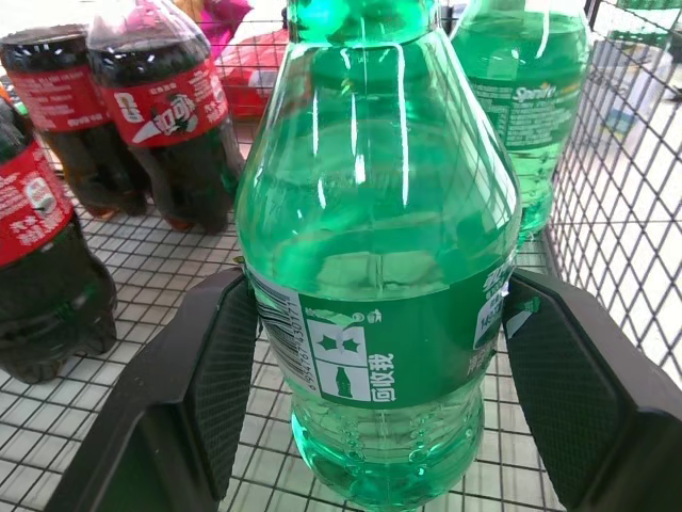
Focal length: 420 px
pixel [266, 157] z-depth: 7.8 centimeters
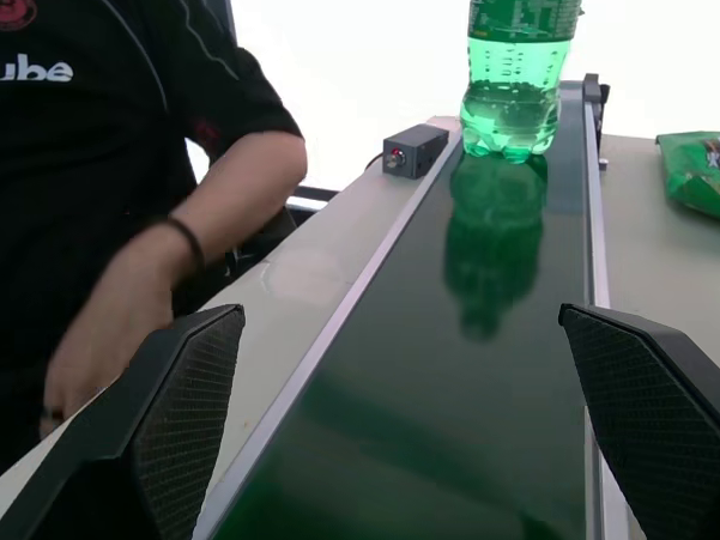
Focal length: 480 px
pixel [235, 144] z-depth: 52.7 centimeters
